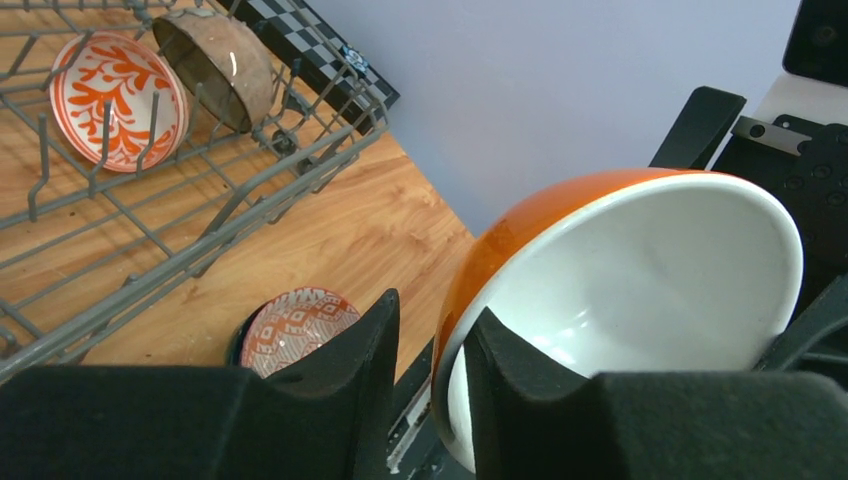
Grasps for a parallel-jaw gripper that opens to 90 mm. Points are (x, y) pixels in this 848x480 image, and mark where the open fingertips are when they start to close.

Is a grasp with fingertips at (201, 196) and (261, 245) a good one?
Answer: No

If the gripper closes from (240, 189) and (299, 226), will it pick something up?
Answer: No

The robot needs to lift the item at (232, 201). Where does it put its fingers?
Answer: [[283, 156], [308, 178]]

